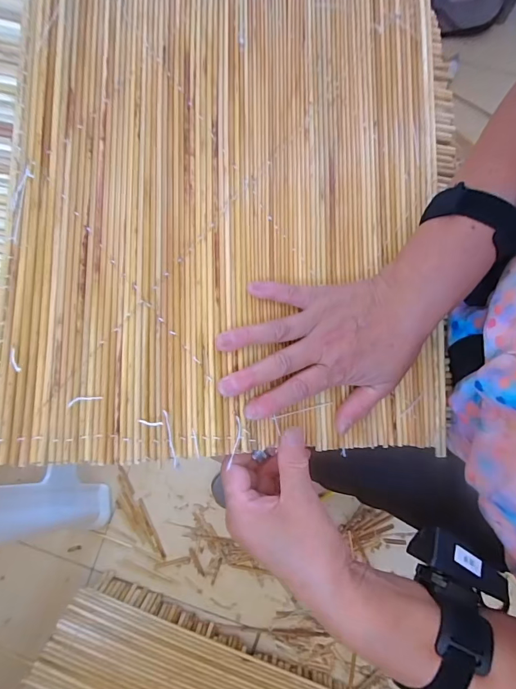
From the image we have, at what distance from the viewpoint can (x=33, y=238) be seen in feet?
0.917

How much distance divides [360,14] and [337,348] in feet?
1.053

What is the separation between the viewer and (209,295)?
1.021 feet

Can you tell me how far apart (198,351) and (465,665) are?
0.885ft

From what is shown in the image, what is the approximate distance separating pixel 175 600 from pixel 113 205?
24.49 inches

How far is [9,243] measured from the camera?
0.275m

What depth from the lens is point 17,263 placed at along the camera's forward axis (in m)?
0.273

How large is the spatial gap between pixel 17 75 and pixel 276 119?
0.641 feet

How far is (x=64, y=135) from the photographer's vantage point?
0.304m

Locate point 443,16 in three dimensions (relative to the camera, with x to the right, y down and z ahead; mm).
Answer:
(370, -645, 862)

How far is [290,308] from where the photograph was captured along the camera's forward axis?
328 mm

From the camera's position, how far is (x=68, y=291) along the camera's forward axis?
27.9cm

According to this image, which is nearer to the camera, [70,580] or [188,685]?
[188,685]

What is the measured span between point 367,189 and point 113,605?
662mm

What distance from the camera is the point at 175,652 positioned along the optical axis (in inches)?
21.87

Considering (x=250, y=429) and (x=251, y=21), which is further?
(x=251, y=21)

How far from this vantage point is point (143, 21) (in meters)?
0.342

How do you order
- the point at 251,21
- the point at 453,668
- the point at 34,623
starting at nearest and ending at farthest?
1. the point at 453,668
2. the point at 251,21
3. the point at 34,623

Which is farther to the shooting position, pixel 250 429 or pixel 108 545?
pixel 108 545

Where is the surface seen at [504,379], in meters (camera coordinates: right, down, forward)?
(0.166, 0.026, 0.272)

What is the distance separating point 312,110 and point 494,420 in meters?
0.297

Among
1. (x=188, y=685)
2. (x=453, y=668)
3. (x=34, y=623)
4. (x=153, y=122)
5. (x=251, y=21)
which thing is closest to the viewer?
(x=453, y=668)

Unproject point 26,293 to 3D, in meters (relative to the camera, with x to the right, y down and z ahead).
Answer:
(-0.151, -0.031, 0.269)
